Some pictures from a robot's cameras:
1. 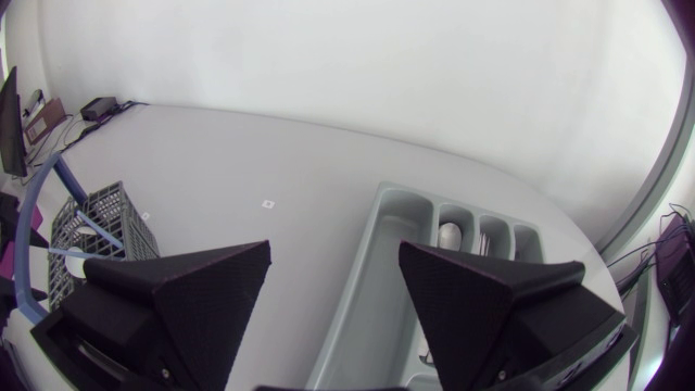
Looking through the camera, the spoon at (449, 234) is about 32.8 cm away.
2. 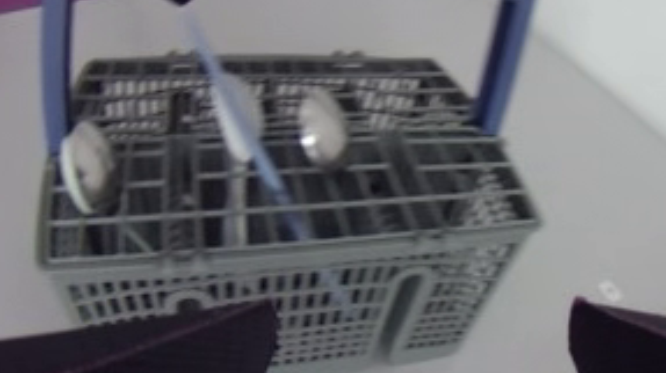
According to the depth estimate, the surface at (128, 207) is 20.2 cm from the camera.
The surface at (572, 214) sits 42.4 cm from the camera.
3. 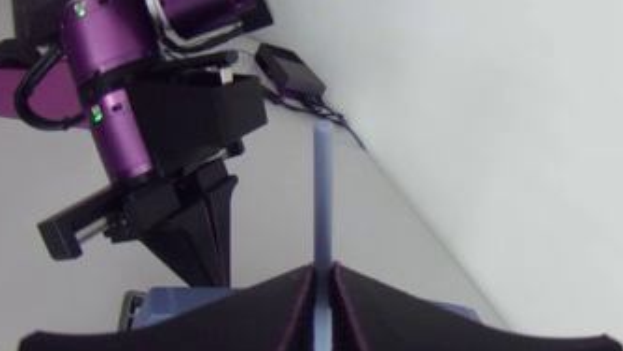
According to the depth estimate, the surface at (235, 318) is 6.2 cm from the camera.
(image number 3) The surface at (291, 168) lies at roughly 76.1 cm from the camera.
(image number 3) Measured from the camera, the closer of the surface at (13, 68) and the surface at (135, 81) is the surface at (135, 81).
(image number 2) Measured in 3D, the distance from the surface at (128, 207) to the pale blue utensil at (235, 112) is 5.9 cm.
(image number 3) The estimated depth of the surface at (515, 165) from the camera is 66.8 cm.
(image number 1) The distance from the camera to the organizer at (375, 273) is 30.6 cm.
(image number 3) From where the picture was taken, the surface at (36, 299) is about 33.2 cm away.
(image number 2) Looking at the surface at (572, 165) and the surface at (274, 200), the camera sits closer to the surface at (274, 200).
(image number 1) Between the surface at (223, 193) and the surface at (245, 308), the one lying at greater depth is the surface at (223, 193).
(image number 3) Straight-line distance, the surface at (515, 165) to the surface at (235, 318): 70.6 cm.
